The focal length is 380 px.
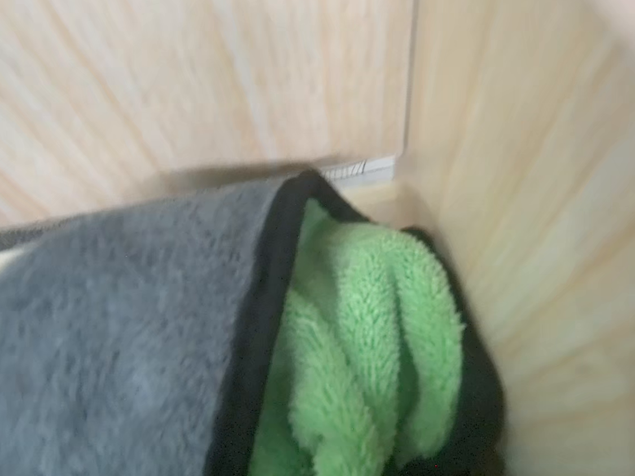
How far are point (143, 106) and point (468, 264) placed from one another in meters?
0.08

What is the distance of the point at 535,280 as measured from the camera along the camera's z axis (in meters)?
0.06

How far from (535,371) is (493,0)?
63mm

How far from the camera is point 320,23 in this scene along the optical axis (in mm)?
84

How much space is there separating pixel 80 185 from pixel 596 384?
0.418 feet

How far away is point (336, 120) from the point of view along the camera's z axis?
0.336 ft

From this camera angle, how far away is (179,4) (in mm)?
78

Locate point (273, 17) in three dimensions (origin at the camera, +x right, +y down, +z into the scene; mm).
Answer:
(-8, -42, 81)

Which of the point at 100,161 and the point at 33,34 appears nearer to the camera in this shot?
the point at 33,34

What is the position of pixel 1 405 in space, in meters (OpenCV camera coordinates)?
(-0.056, 0.028, 0.073)

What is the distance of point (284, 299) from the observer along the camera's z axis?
3.14 inches

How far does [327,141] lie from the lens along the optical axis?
10.8cm

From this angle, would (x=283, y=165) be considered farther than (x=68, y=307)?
Yes

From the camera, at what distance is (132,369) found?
0.235ft

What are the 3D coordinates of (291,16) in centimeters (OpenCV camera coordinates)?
(-0.5, -4.3, 8.2)

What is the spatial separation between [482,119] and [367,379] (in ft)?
0.17

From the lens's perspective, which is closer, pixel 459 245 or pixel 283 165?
pixel 459 245

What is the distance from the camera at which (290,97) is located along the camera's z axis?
0.314 feet

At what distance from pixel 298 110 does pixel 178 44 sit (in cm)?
2.9

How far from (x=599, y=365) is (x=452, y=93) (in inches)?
2.14

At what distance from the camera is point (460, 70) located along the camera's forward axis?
0.07 metres
